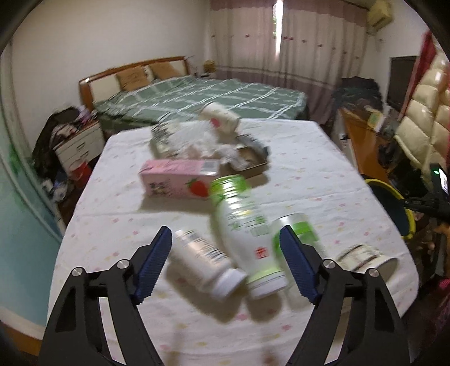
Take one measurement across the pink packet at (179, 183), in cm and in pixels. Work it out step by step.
True size: about 6.0 cm
Edges: (179, 159), (179, 197)
Apparent size = 197 - 159 = 38 px
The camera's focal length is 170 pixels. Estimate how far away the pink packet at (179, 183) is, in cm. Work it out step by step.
Distance from the camera = focal length * true size / apparent size = 170 * 6.0 / 38 = 26.8 cm
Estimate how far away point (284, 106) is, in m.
1.19
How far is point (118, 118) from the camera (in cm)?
127.7
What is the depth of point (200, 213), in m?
0.25
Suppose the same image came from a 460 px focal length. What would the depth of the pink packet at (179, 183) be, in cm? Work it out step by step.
Distance from the camera = focal length * true size / apparent size = 460 * 6.0 / 38 = 72.6 cm
